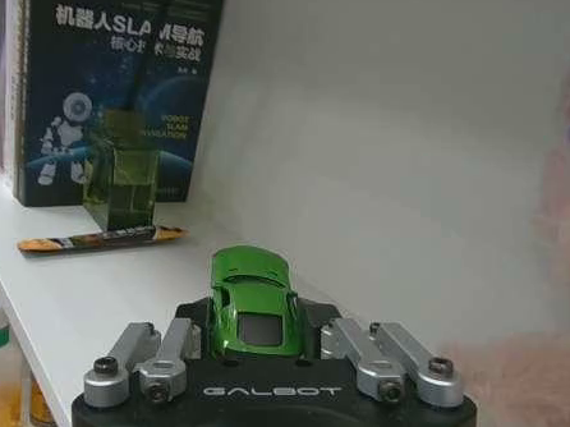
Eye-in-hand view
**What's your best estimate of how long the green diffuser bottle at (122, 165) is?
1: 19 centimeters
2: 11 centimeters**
2

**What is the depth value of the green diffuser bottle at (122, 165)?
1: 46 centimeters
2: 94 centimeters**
1

